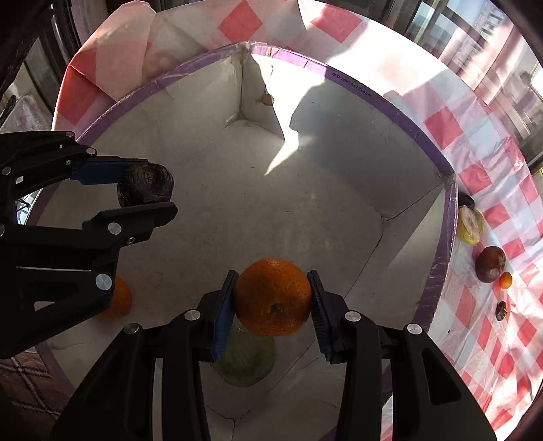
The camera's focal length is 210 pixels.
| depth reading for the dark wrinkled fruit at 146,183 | 109 millimetres |
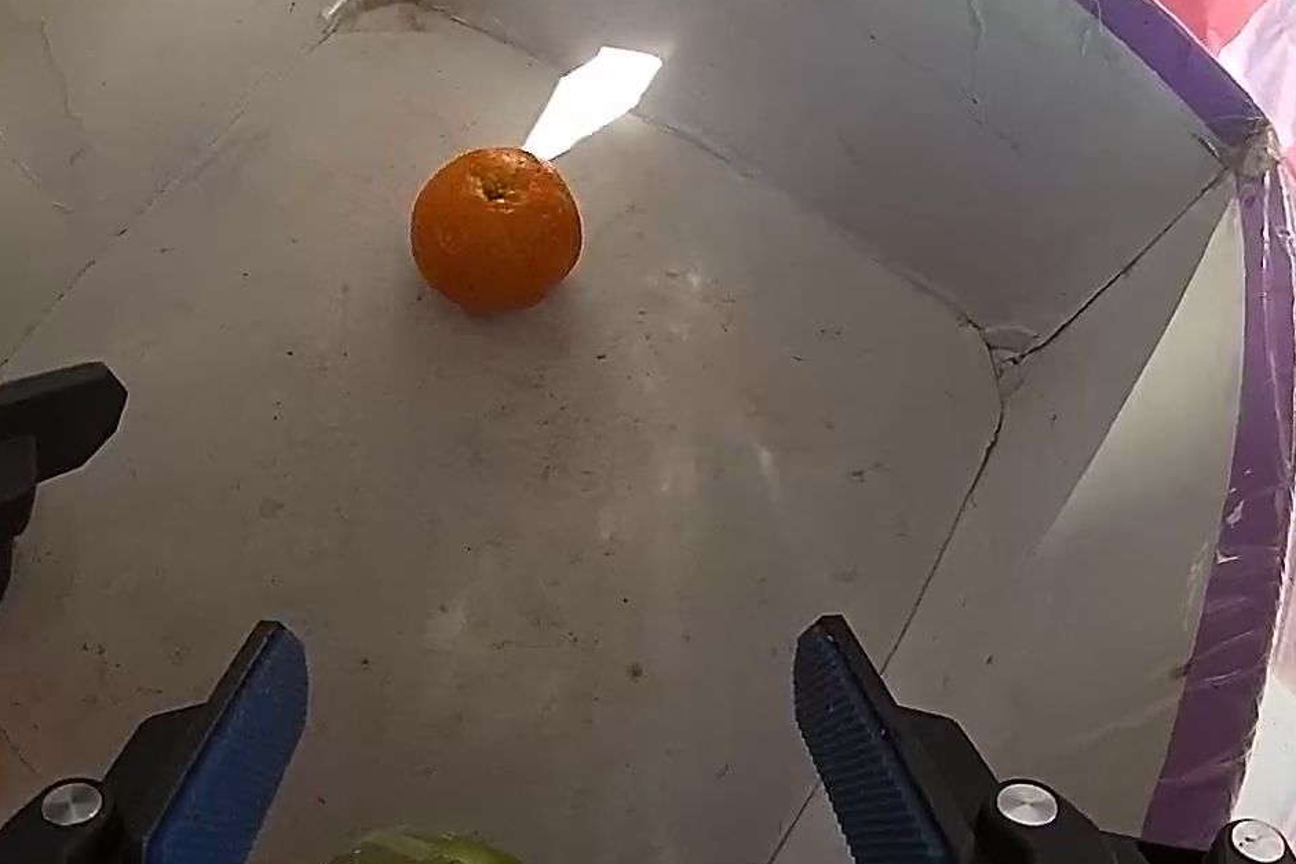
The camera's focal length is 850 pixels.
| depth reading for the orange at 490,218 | 197 millimetres |
